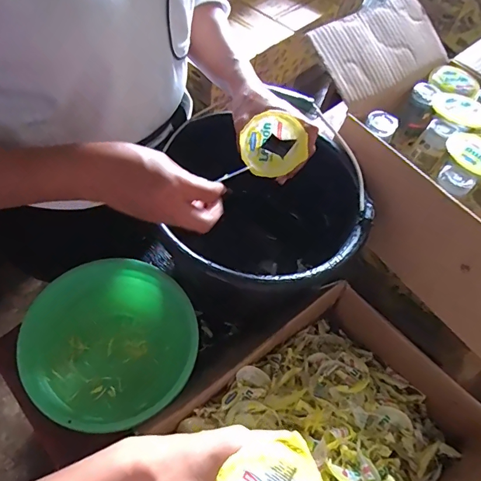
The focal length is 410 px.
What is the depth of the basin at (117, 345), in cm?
56.9
